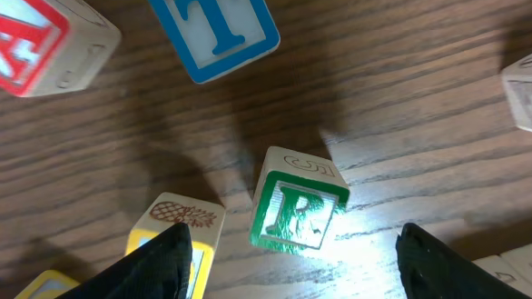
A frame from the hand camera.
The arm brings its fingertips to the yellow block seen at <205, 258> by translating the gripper 3.0 cm left, 1.4 cm down and 0.4 cm forward.
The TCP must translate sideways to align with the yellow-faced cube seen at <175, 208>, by 4.6 cm left.
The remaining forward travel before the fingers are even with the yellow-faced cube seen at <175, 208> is 2.3 cm.
